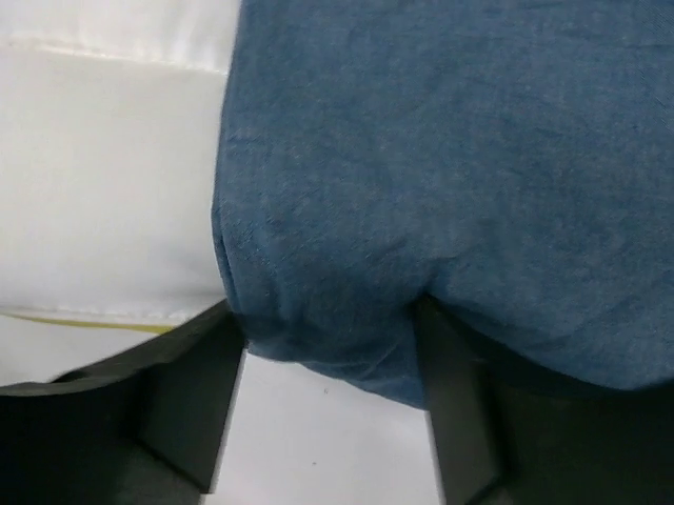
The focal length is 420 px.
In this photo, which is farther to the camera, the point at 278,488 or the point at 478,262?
the point at 278,488

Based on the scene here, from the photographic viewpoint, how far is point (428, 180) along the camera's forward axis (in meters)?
0.143

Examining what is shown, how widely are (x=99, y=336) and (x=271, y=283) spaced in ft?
0.902

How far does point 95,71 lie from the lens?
7.48 inches

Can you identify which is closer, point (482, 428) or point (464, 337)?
point (482, 428)

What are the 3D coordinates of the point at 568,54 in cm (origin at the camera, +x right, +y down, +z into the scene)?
(8.3, -7.3, 15.3)

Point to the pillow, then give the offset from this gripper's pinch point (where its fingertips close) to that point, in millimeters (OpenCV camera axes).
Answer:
(105,189), offset (-108, -47, 44)

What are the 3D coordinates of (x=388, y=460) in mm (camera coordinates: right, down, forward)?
(30, 152, 295)

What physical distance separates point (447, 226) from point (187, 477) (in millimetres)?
103

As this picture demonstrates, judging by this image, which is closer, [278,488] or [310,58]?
[310,58]

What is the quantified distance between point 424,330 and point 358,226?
0.128 feet

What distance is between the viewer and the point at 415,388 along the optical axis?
0.155m

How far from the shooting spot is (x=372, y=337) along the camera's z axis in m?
0.141

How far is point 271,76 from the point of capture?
0.151m

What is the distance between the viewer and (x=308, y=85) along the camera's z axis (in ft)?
0.495

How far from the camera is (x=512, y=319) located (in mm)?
143

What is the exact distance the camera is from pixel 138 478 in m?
0.075

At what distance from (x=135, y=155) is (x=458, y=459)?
0.600 ft
